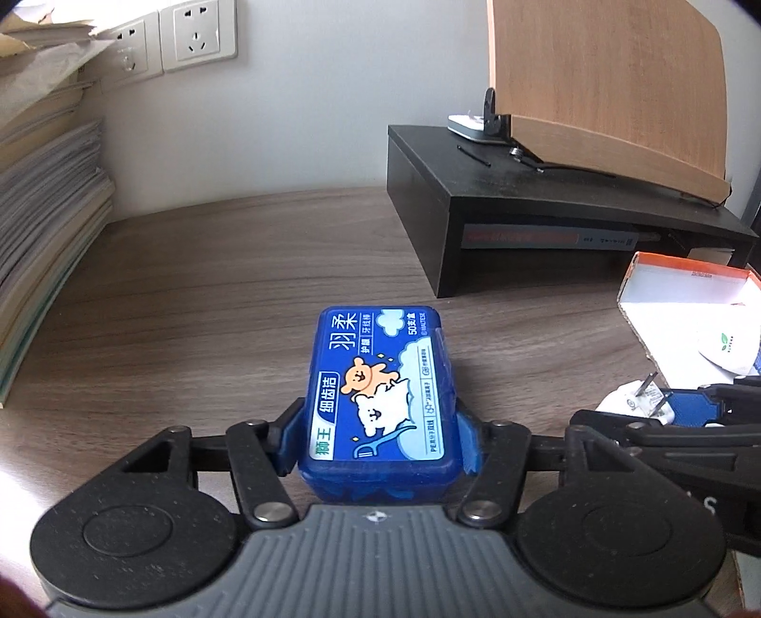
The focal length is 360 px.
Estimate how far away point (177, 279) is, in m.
0.254
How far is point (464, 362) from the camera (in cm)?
20.2
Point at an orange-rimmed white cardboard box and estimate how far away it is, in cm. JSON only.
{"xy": [667, 297], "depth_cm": 23.9}
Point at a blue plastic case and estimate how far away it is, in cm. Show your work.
Location: (379, 408)
Opposite edges: (305, 404), (454, 403)
Size in pixels = √((454 − 305)² + (404 − 403)²) = 149 px
Real size ≈ 5.6 cm
Depth = focal length × real size / size in pixels = 360 × 5.6 / 149 = 13.5 cm
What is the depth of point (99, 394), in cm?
16.9
